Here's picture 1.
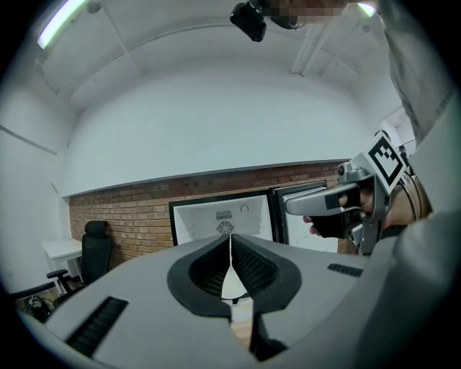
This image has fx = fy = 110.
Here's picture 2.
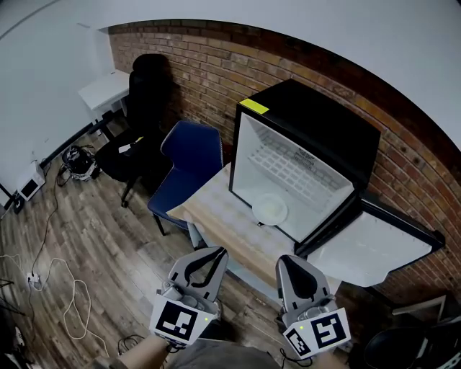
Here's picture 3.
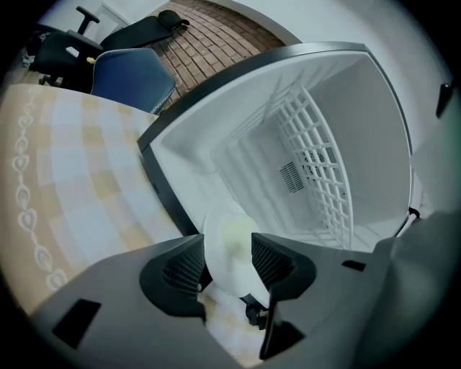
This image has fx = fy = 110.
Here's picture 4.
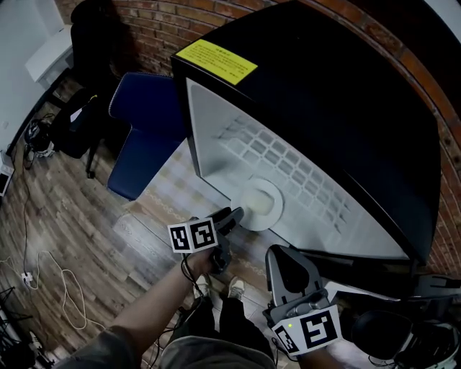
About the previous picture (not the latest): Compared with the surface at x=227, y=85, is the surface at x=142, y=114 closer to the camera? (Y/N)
N

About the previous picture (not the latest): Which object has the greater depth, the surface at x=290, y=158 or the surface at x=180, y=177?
surface at x=290, y=158

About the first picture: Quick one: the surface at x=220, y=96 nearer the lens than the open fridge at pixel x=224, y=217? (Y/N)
N

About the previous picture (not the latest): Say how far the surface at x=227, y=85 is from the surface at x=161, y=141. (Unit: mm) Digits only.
103

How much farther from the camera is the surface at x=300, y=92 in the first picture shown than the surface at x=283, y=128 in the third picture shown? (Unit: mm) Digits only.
680

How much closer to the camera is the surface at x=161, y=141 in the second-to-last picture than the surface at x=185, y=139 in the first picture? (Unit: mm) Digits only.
632

